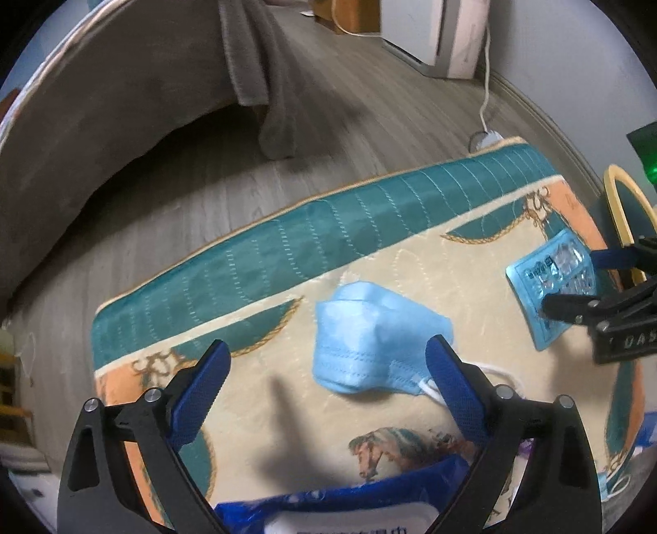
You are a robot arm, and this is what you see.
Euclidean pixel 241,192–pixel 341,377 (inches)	18.6
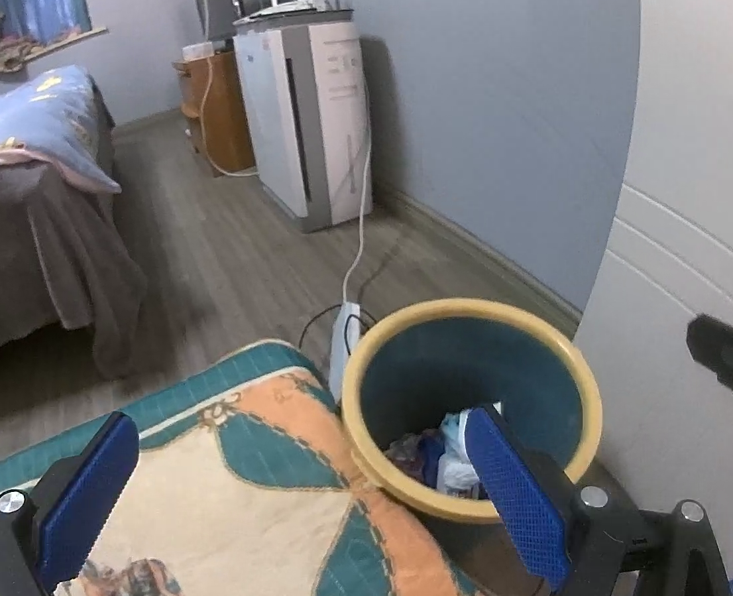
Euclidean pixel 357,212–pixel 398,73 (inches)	16.6
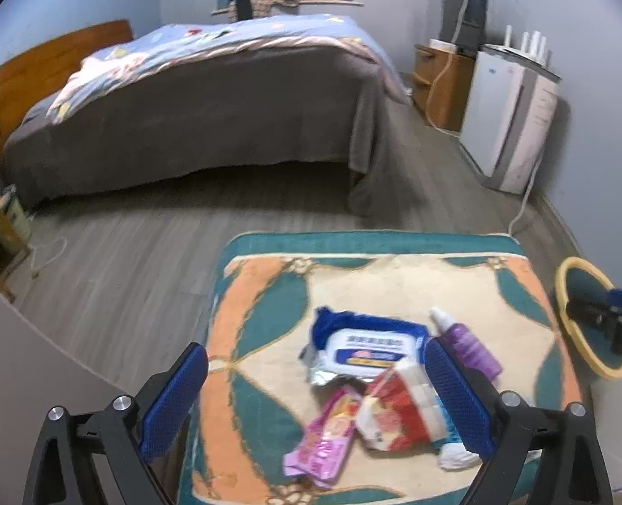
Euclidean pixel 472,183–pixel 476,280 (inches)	33.1
